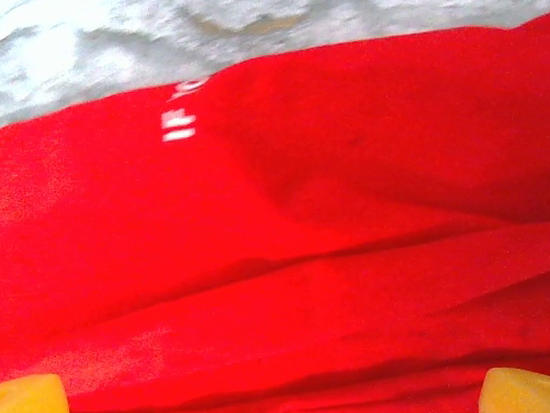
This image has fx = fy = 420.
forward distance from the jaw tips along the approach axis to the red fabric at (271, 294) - 4cm
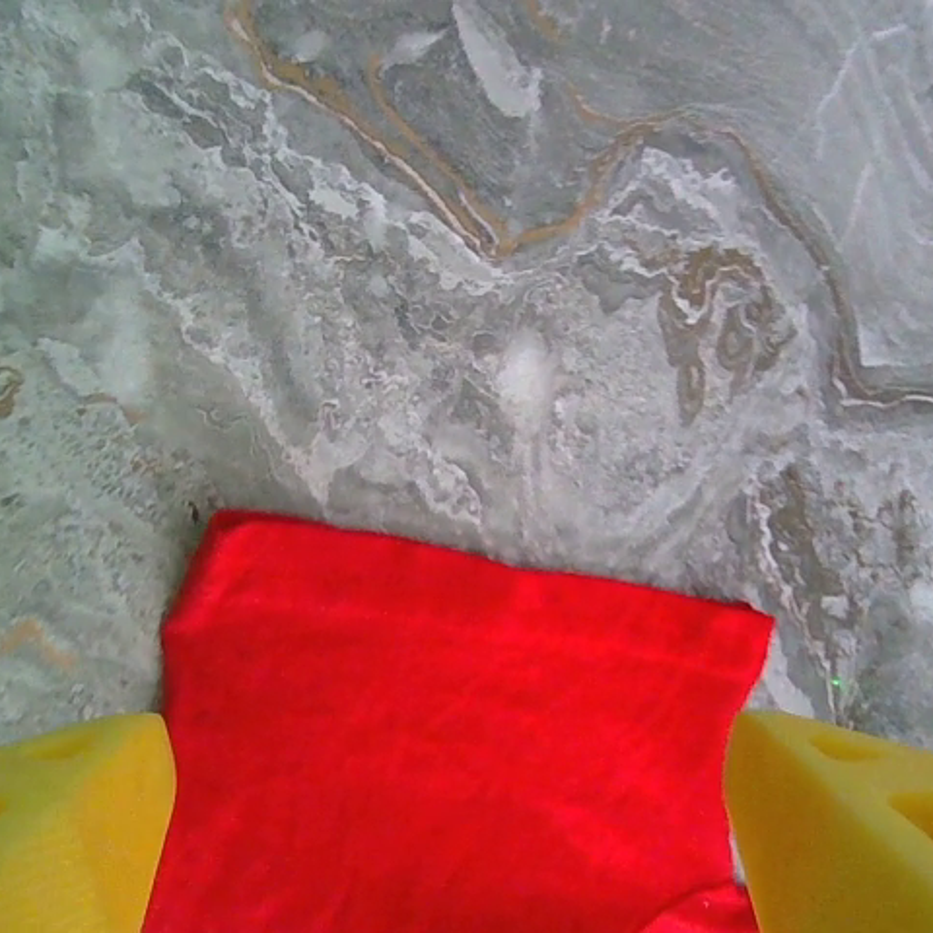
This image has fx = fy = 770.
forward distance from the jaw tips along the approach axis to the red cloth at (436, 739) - 7cm
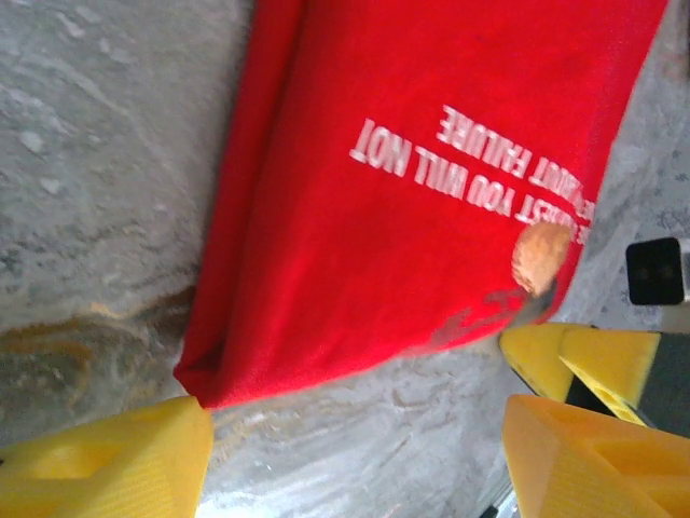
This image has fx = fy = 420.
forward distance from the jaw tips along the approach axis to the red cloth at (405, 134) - 3cm
